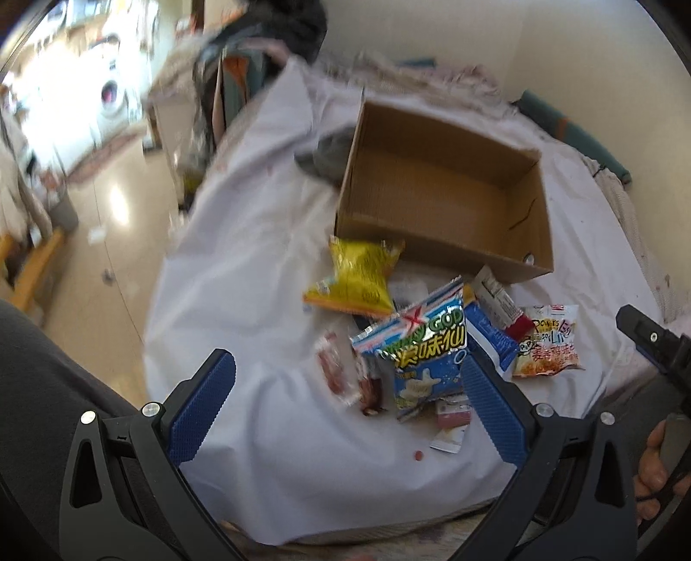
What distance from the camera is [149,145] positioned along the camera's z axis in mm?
1263

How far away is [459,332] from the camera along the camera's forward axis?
0.615 ft

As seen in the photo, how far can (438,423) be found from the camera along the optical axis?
0.647 ft

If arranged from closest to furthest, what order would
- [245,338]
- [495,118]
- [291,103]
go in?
1. [245,338]
2. [291,103]
3. [495,118]

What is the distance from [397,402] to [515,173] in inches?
15.16

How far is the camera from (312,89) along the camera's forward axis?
547mm

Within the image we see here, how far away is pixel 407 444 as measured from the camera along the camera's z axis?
20.2 centimetres

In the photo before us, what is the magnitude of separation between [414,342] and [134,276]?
1051 millimetres

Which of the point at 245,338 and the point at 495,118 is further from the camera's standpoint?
the point at 495,118

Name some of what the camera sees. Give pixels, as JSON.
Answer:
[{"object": "little clear-wrapped red snack", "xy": [335, 373]}]

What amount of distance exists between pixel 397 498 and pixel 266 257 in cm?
29.3

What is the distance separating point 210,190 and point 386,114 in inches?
10.81

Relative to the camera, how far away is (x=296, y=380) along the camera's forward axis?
0.231m

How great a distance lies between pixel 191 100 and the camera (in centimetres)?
57.0

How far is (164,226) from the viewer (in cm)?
93.5

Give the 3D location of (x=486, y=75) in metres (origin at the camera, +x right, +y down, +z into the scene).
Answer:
(0.844, -1.221, 1.095)

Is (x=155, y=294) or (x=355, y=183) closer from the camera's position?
(x=155, y=294)

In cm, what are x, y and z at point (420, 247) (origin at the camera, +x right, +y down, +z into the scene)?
(8.2, -3.3, 28.5)
